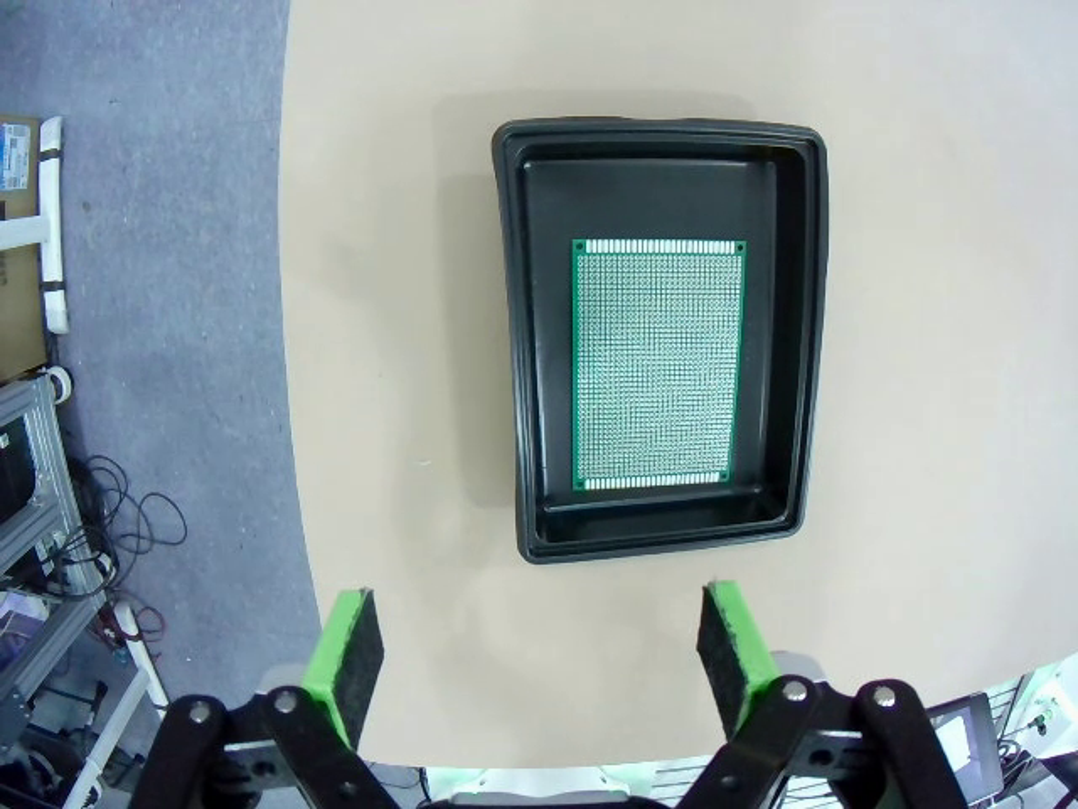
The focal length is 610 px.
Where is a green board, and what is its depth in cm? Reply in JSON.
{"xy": [657, 302], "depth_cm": 26.4}
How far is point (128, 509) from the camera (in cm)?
123.6
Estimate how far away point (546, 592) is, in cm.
31.5
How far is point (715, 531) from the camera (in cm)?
27.7
